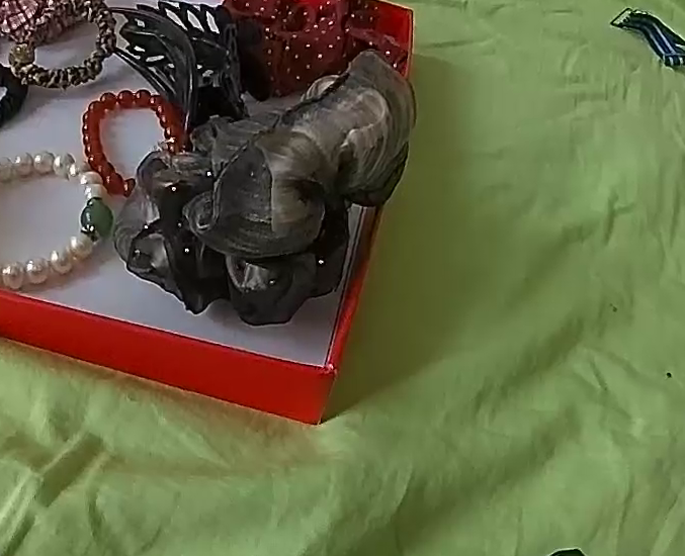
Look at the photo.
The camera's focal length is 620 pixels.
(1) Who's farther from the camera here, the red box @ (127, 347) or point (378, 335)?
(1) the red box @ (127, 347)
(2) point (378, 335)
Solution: (2) point (378, 335)
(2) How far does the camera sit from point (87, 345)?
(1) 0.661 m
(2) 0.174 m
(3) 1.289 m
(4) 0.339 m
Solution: (2) 0.174 m
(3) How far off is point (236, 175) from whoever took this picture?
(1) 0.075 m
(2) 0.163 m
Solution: (2) 0.163 m
